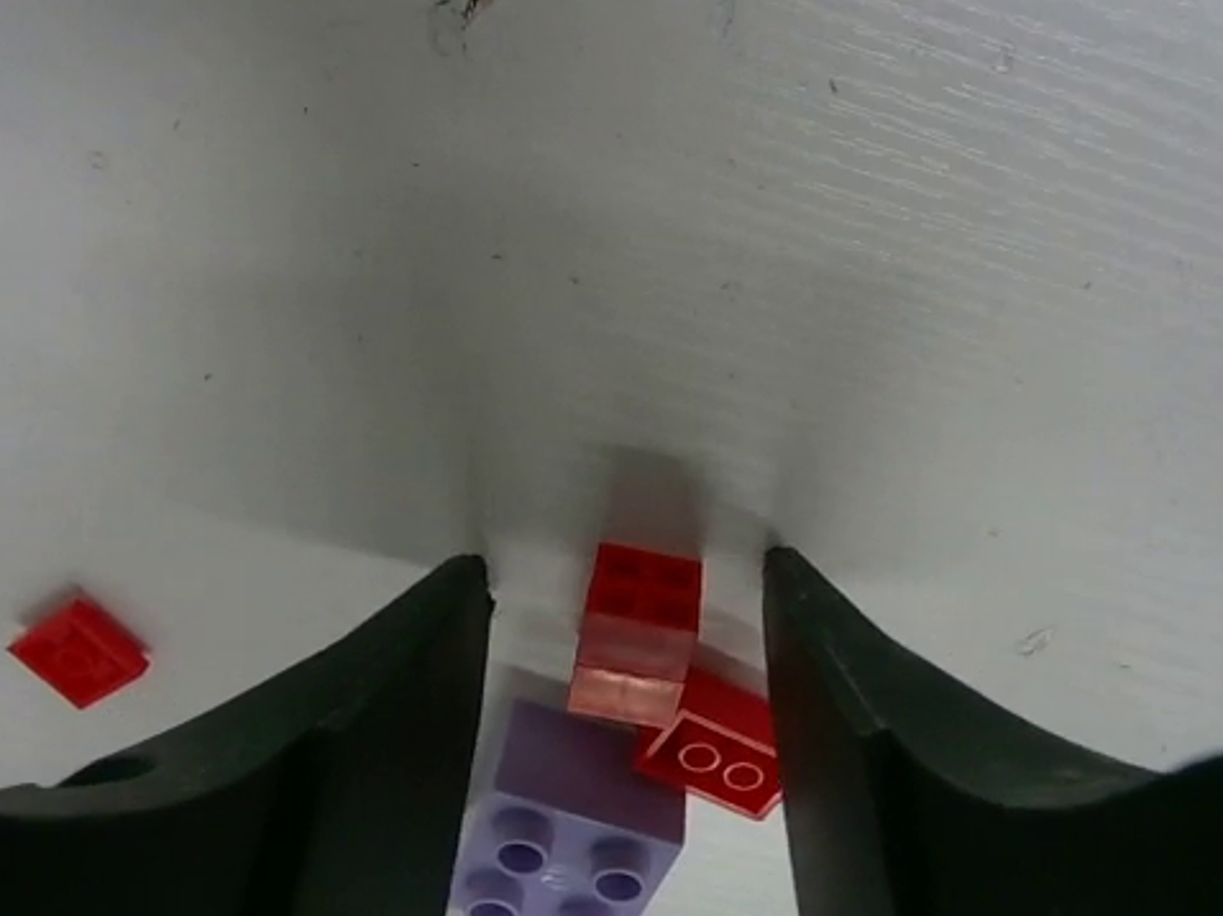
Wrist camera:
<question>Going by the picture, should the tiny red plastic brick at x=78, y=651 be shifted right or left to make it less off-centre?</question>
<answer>Right</answer>
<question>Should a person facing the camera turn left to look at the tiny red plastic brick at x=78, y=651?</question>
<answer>No</answer>
